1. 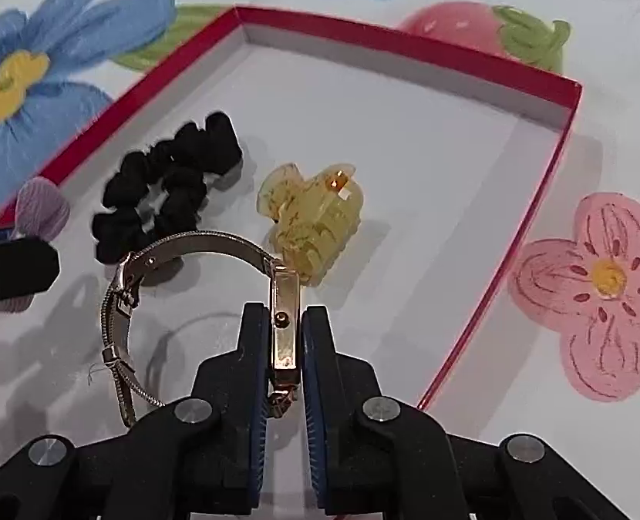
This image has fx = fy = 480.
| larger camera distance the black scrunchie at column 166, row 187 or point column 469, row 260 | The black scrunchie at column 166, row 187. |
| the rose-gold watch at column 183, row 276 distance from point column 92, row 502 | 5.3 inches. |
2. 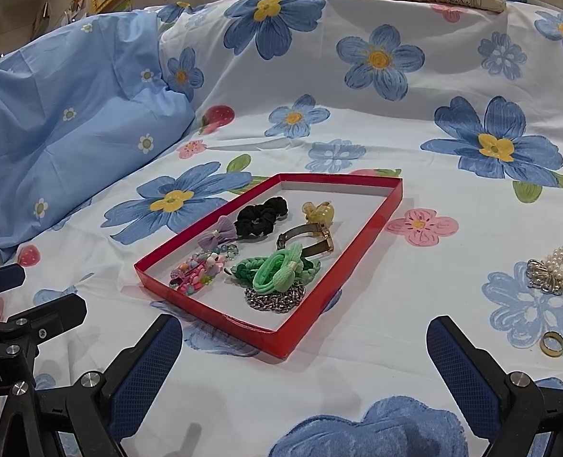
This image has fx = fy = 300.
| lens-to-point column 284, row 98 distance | 25.4 inches. |
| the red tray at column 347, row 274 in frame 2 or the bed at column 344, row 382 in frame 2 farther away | The red tray. |
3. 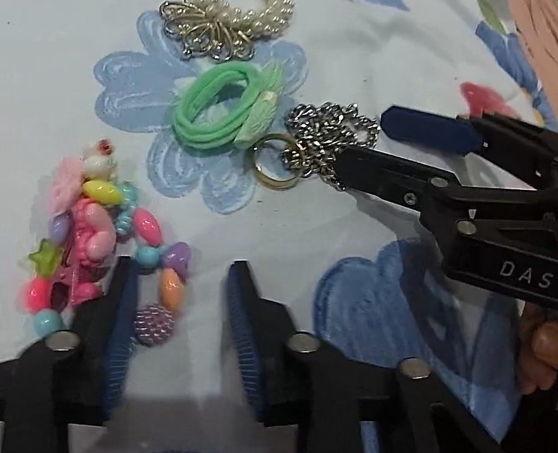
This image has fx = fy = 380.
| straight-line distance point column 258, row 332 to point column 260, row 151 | 3.6 inches. |
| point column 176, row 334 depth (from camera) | 4.5 inches. |
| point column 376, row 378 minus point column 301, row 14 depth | -5.1 inches. |
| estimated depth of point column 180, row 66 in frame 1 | 9.9 inches. |
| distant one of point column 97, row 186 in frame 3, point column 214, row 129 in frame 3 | Point column 214, row 129 in frame 3. |
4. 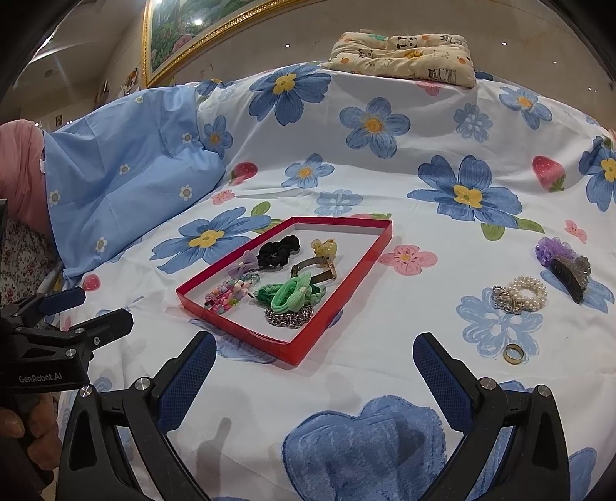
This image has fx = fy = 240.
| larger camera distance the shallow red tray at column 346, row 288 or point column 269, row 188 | Point column 269, row 188. |
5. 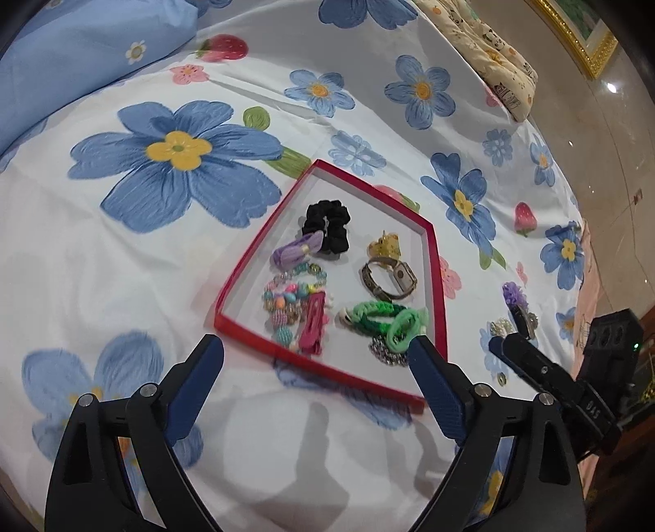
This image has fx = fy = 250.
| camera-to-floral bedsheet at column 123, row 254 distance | 6.1 inches. |
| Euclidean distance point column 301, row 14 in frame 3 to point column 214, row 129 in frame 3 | 4.6 inches. |
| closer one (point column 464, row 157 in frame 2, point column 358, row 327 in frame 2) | Point column 358, row 327 in frame 2. |
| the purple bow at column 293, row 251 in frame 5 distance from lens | 9.0 inches. |
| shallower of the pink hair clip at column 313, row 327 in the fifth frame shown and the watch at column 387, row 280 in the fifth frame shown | The pink hair clip. |
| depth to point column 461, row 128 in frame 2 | 18.5 inches. |
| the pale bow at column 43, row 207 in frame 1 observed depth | 5.8 inches. |
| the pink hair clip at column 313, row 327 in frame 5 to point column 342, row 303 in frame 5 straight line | 2.4 inches. |
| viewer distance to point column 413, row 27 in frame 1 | 9.5 inches. |
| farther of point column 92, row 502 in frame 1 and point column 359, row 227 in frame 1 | Point column 359, row 227 in frame 1. |
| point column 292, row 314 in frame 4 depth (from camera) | 9.5 inches. |
